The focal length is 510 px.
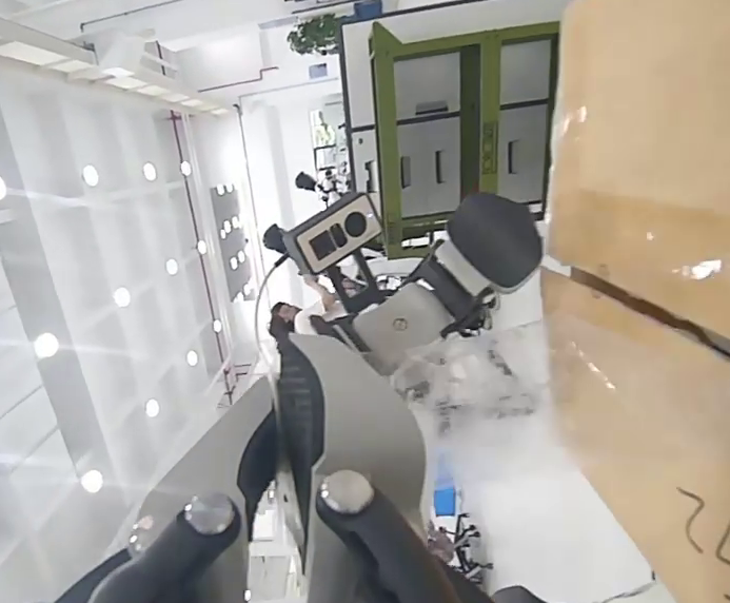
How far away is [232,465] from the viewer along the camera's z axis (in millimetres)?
88

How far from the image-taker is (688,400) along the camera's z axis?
0.612ft

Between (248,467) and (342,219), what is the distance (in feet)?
0.988

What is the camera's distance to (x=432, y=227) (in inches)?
82.29

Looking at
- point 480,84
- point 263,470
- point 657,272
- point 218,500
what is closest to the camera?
point 218,500

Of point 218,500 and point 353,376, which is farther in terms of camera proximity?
point 353,376

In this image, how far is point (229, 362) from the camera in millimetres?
7394

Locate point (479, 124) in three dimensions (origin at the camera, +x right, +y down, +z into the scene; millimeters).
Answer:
(365, -570, 1785)

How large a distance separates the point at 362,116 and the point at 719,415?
1910mm

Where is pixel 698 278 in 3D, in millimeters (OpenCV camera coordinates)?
(109, -7, 177)

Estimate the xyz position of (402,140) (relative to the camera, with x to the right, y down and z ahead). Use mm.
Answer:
(124, -572, 1934)

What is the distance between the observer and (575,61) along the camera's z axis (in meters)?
0.261

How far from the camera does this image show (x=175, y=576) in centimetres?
6.5

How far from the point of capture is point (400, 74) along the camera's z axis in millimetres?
1790

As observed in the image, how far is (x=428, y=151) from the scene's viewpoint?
1962mm

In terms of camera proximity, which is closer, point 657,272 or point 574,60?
point 657,272

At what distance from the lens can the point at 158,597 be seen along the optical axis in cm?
6.3

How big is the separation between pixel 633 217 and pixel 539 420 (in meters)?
0.138

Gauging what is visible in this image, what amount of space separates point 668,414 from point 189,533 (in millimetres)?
192

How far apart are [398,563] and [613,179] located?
21.4cm

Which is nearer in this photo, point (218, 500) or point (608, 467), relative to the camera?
point (218, 500)

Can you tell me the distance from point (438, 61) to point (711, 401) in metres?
1.797

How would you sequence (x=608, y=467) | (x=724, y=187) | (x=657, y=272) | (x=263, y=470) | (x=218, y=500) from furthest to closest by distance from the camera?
(x=608, y=467)
(x=657, y=272)
(x=724, y=187)
(x=263, y=470)
(x=218, y=500)
